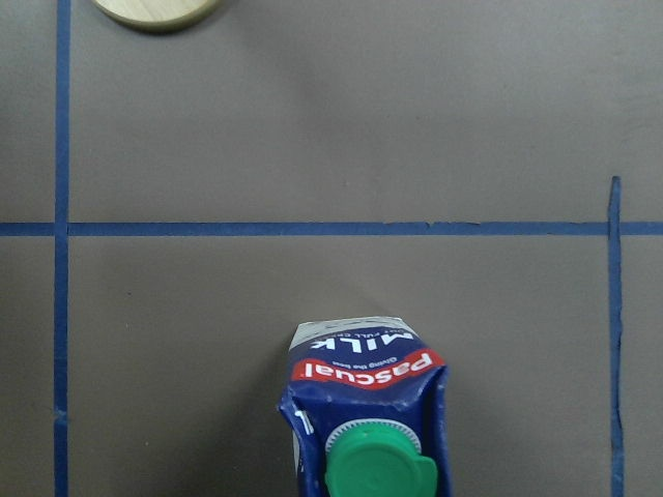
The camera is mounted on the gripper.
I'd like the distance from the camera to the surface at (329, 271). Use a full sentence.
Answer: The camera depth at the surface at (329, 271) is 0.351 m.
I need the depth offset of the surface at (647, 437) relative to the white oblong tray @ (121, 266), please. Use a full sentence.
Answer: This photo doesn't show any white oblong tray.
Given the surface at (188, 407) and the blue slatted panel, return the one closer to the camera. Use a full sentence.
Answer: There isn't a blue slatted panel in this view.
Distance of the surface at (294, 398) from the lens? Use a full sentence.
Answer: Seen from the camera, the surface at (294, 398) lies at a depth of 0.167 m.
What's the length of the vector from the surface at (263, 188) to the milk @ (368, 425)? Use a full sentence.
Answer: The 3D distance between the surface at (263, 188) and the milk @ (368, 425) comes to 0.224 m.
